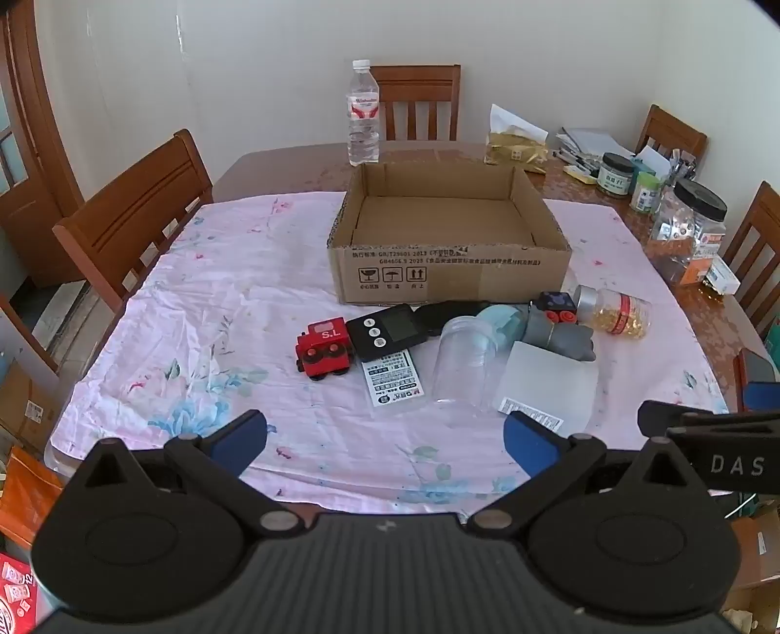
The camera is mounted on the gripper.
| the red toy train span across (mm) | 50 |
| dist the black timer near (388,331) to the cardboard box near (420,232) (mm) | 187 |
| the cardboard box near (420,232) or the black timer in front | black timer |
